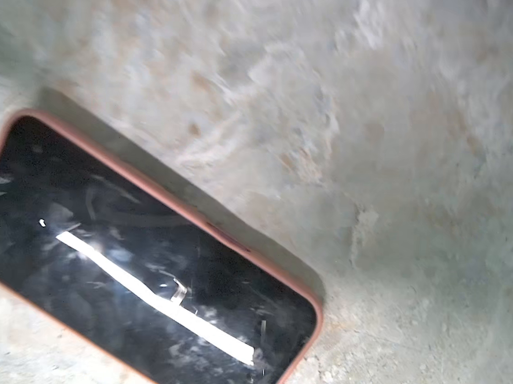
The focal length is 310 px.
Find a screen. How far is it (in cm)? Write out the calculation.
Position in the image: (140, 268)
Edges: (89, 341), (181, 199)
Apparent size = sqrt((181 - 89)^2 + (341 - 199)^2) = 169 px
True size: about 7.5 cm
Depth = focal length * true size / apparent size = 310 * 7.5 / 169 = 13.8 cm
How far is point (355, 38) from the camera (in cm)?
11.4
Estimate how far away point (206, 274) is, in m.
0.130
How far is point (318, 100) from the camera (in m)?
0.120
